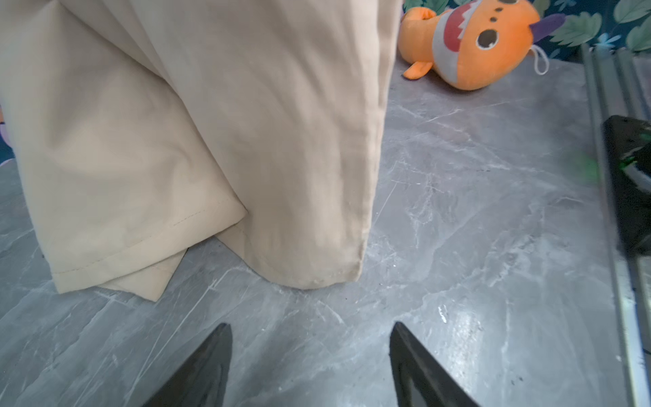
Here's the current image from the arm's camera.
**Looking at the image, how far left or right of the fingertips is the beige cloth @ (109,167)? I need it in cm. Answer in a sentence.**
The left/right gap between the gripper fingers and the beige cloth measures 15.1 centimetres to the left.

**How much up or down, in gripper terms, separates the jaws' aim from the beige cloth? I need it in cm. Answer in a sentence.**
The vertical component of the beige cloth's offset from the gripper axis, in the wrist image, is 3.5 centimetres up.

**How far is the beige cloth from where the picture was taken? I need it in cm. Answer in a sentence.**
The beige cloth is at a depth of 17.2 centimetres.

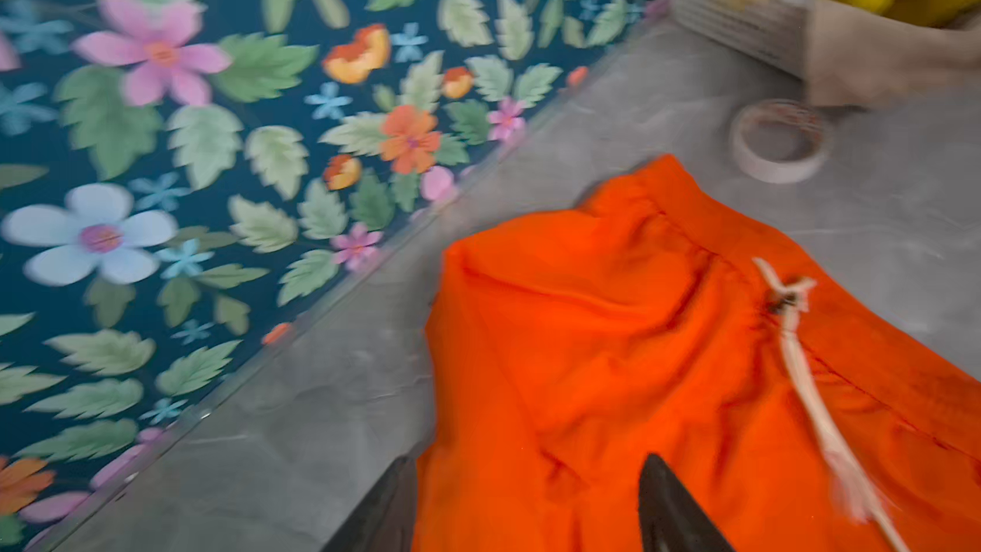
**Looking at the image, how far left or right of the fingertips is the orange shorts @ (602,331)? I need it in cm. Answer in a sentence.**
The left/right gap between the gripper fingers and the orange shorts measures 7.0 centimetres to the right.

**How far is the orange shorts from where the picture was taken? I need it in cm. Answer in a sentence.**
The orange shorts are at a depth of 36.4 centimetres.

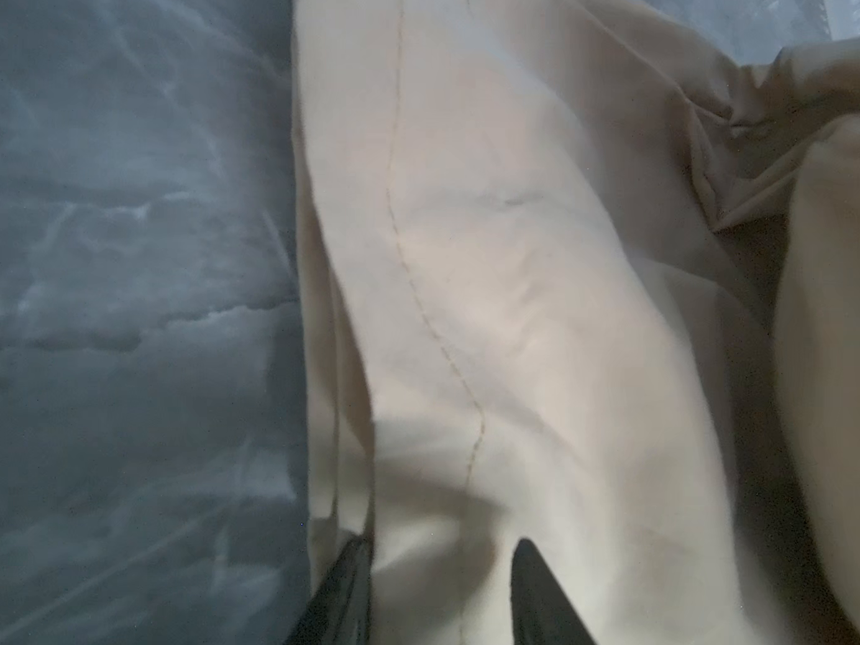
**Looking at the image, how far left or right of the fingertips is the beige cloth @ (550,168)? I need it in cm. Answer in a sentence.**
The left/right gap between the gripper fingers and the beige cloth measures 3.5 centimetres to the right.

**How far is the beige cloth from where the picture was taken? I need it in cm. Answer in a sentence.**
The beige cloth is at a depth of 12.7 centimetres.

